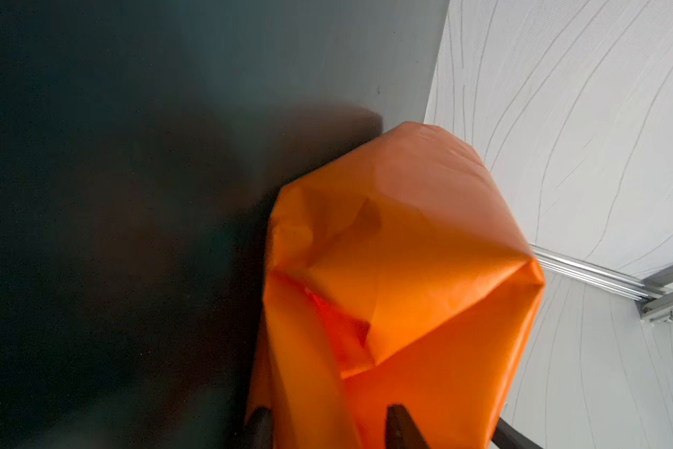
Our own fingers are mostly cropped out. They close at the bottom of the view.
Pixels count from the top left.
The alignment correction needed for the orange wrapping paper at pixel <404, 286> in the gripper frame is 0.02 m to the right and 0.03 m up.
